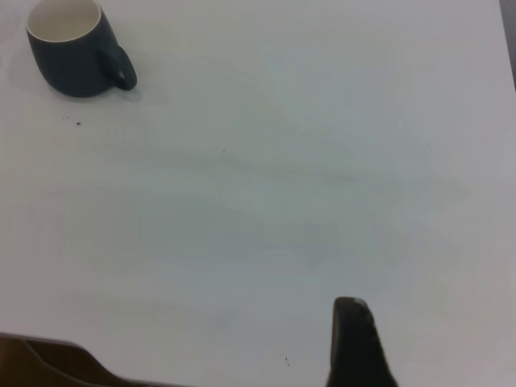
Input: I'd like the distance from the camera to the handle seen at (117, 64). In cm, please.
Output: 54.5 centimetres
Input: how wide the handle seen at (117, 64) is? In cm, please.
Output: 3.0 centimetres
